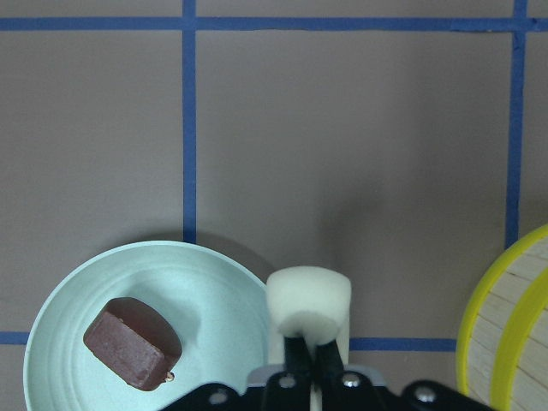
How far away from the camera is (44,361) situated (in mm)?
287

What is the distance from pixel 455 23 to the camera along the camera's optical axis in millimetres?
290

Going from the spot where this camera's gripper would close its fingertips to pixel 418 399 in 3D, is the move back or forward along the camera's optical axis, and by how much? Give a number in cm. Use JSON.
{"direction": "back", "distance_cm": 5.7}

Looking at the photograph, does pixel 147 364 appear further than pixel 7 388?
No

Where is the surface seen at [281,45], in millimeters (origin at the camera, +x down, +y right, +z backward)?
(-118, 3, -293)

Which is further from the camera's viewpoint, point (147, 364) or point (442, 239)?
point (442, 239)

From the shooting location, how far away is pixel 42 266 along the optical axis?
0.30 m

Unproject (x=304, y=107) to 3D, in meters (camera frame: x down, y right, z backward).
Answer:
(-0.072, 0.020, -0.294)

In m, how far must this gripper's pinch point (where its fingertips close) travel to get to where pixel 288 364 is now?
0.04

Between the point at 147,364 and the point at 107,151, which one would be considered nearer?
the point at 147,364

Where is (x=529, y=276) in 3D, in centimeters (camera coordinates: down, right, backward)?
(4.3, 15.2, -23.9)

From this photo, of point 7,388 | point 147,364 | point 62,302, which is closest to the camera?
point 147,364

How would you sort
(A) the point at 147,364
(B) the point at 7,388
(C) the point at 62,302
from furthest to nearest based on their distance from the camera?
(B) the point at 7,388
(C) the point at 62,302
(A) the point at 147,364

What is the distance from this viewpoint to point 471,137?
29.2 centimetres

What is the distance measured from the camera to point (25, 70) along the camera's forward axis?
297 millimetres

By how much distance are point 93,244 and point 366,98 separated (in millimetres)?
232

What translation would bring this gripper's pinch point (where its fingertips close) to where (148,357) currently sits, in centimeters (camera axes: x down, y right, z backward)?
(4.1, -9.6, -9.6)

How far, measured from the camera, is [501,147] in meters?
0.29

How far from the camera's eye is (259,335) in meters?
0.29

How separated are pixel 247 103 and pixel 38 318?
0.699ft

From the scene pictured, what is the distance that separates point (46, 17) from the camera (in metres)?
0.30

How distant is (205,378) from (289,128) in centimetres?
19.9

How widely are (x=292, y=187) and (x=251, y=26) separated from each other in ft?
0.41

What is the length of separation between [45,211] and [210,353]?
165 mm

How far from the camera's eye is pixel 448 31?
29.0 centimetres

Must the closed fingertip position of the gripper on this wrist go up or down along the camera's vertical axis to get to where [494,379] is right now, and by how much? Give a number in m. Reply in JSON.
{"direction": "down", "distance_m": 0.049}

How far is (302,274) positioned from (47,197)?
240 millimetres
